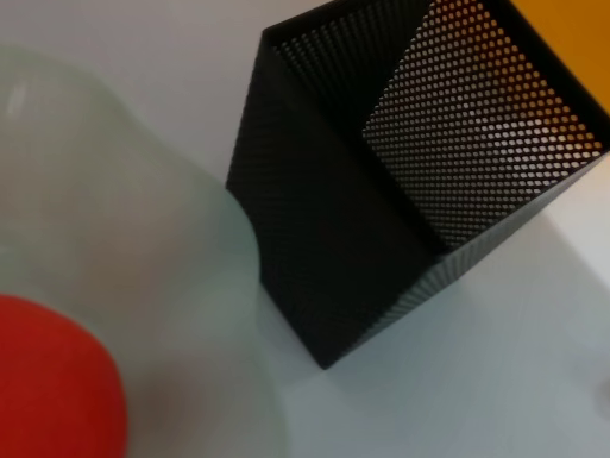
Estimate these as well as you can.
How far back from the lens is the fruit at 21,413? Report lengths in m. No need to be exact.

About 0.18m from the camera.

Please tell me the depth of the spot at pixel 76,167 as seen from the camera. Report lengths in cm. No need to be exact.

Maybe 23cm.

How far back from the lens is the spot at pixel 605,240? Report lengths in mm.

311mm.

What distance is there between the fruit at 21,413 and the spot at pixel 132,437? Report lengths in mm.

About 59mm, straight-line.

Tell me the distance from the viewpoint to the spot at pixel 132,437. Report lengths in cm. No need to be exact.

23cm.

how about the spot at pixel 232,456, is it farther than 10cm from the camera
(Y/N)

Y

